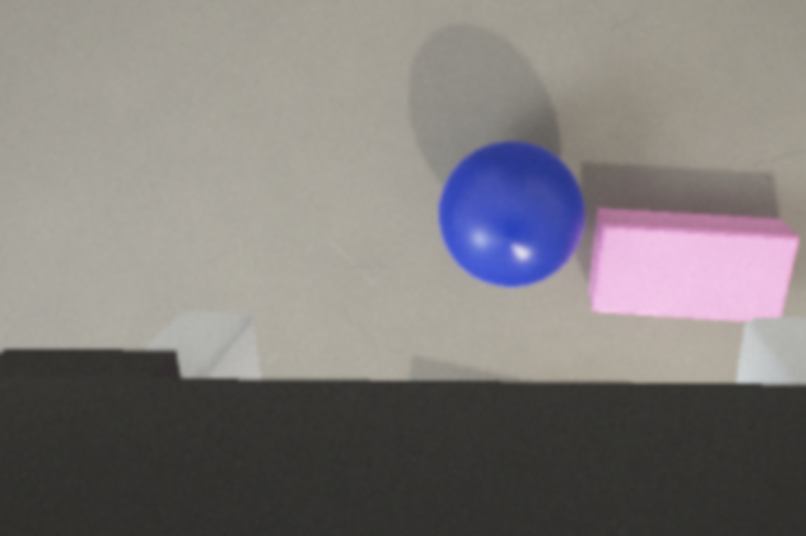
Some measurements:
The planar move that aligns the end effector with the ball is 0.4 centimeters right and 0.8 centimeters up.
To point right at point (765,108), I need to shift 8.1 centimeters right and 2.9 centimeters up.
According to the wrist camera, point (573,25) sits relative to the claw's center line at 5.3 centimeters up.
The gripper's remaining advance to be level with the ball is 5.8 centimeters.
